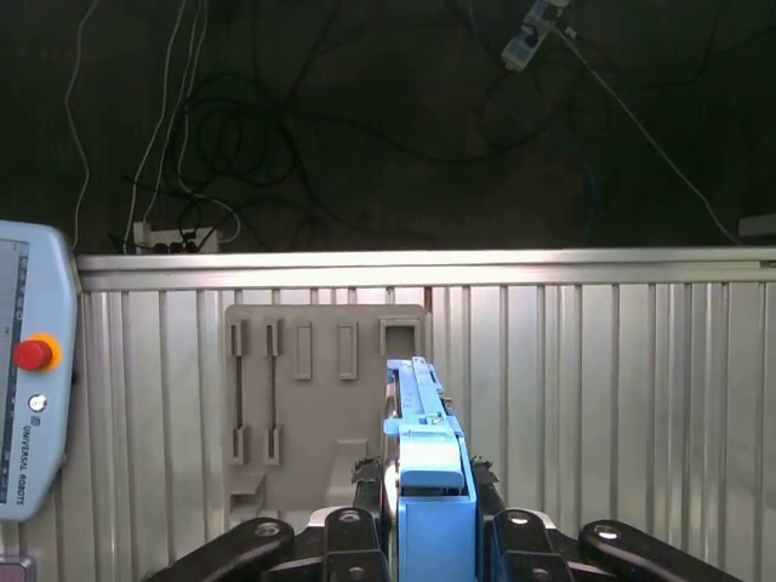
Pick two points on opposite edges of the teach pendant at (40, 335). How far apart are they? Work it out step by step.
Physical span ≈ 28.1 cm
Endpoints: (40, 226), (40, 509)
Apparent span = 509 - 226 = 283 px
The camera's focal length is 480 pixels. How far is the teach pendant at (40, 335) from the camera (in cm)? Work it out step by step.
Depth = focal length · physical span / apparent span = 480 · 28.1 / 283 = 47.7 cm
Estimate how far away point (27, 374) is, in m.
0.464
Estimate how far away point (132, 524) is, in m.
0.510
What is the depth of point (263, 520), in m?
0.108
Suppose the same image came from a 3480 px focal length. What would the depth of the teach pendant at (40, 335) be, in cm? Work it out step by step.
Depth = focal length · physical span / apparent span = 3480 · 28.1 / 283 = 345.5 cm
